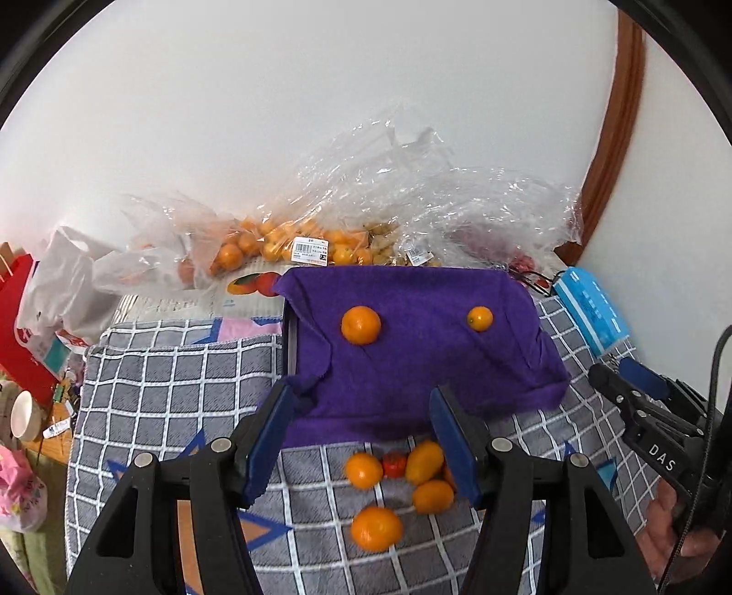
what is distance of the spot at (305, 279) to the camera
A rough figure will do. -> 348 mm
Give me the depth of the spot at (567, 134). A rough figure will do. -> 378 mm
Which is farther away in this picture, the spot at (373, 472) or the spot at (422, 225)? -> the spot at (422, 225)
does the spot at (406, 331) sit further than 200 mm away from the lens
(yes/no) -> yes
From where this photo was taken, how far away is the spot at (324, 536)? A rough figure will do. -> 183 mm
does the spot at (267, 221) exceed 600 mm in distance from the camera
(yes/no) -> no
